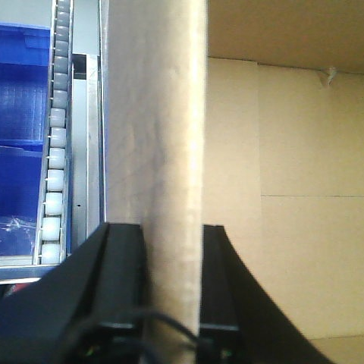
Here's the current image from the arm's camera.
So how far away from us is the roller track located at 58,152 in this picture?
54cm.

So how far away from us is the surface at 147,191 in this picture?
10cm.

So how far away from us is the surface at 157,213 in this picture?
9cm.

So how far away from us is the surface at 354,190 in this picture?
40cm.

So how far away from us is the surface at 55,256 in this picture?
47cm.

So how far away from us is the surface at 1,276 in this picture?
44cm.

